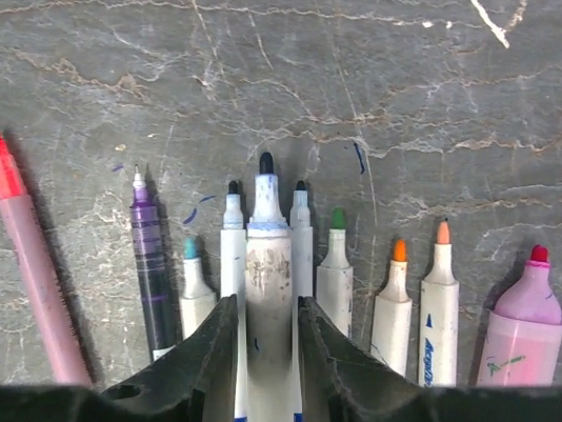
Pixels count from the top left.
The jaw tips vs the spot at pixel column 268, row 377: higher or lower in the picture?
higher
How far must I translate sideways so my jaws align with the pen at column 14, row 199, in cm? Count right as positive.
-8.9
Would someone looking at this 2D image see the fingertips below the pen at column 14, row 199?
yes
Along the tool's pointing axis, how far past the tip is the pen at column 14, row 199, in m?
0.033
